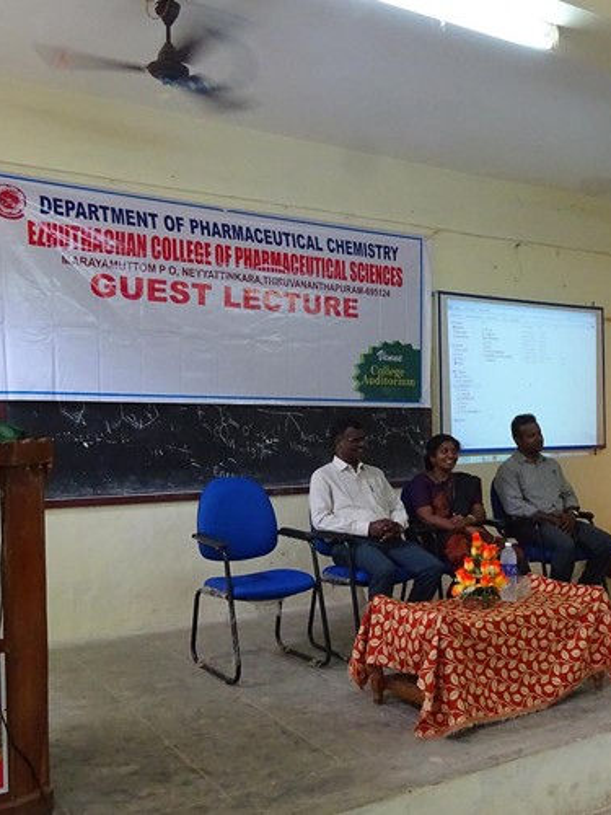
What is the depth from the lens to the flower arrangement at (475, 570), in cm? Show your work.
Edge pixels: (478, 528), (478, 602)
Physical size parallel to the image plane ≈ 28.2 cm
Size in pixels = 602 − 528 = 74 px
Focal length ≈ 820 px
Distance = focal length × physical size / size in pixels = 820 × 28.2 / 74 = 312.5 cm
